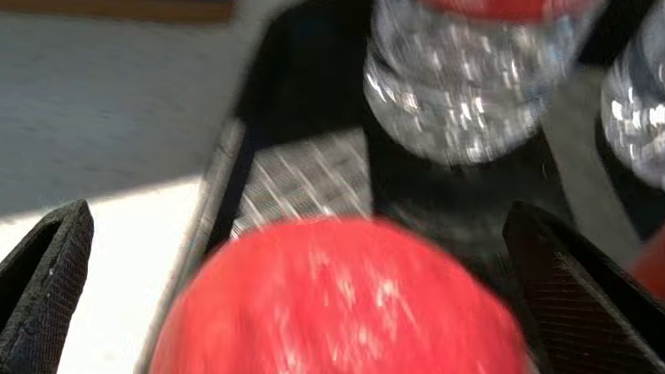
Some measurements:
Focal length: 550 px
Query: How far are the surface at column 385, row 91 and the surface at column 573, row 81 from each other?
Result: The direct distance between the surface at column 385, row 91 and the surface at column 573, row 81 works out to 8.7 centimeters.
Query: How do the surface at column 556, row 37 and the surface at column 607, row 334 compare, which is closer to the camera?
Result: Of the two, the surface at column 556, row 37 and the surface at column 607, row 334, the one nearest the camera is the surface at column 607, row 334.
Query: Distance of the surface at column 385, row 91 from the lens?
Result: The camera sees the surface at column 385, row 91 at a depth of 20.5 centimeters.
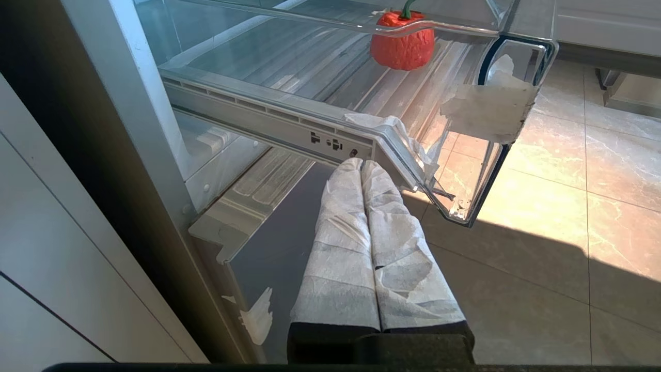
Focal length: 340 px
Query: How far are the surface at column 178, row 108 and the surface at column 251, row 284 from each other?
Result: The direct distance between the surface at column 178, row 108 and the surface at column 251, row 284 works out to 18.6 centimeters.
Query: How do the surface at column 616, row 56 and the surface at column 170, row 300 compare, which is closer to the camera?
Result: Of the two, the surface at column 616, row 56 and the surface at column 170, row 300, the one nearest the camera is the surface at column 170, row 300.
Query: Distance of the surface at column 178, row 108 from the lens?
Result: The camera sees the surface at column 178, row 108 at a depth of 31.6 centimeters.
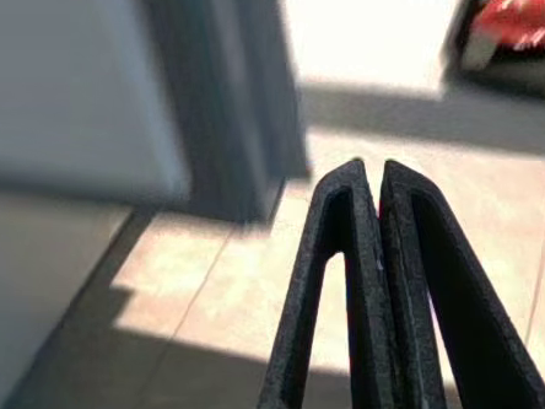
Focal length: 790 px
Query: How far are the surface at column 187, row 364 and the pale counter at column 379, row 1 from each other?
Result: The direct distance between the surface at column 187, row 364 and the pale counter at column 379, row 1 works out to 95.9 centimeters.
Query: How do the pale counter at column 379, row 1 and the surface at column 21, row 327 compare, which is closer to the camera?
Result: Of the two, the pale counter at column 379, row 1 and the surface at column 21, row 327, the one nearest the camera is the pale counter at column 379, row 1.
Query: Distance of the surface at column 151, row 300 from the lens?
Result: The camera sees the surface at column 151, row 300 at a depth of 149.2 centimeters.
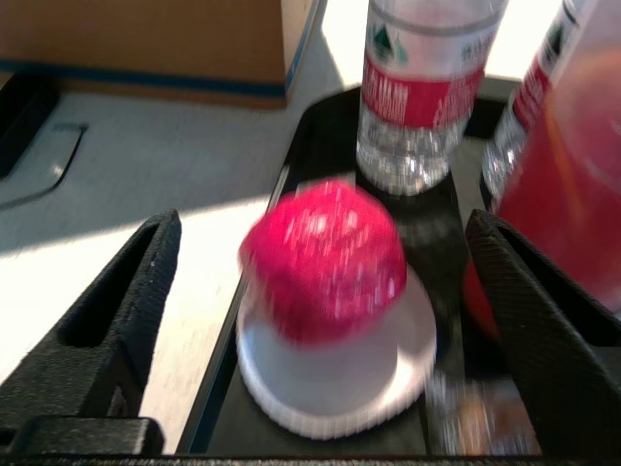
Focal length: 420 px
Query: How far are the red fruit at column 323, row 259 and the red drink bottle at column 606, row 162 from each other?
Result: The direct distance between the red fruit at column 323, row 259 and the red drink bottle at column 606, row 162 works out to 10.4 centimeters.
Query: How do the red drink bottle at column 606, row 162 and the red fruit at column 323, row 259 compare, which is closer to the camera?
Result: Of the two, the red drink bottle at column 606, row 162 and the red fruit at column 323, row 259, the one nearest the camera is the red drink bottle.
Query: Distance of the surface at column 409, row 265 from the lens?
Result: The camera sees the surface at column 409, row 265 at a depth of 25.8 centimeters.
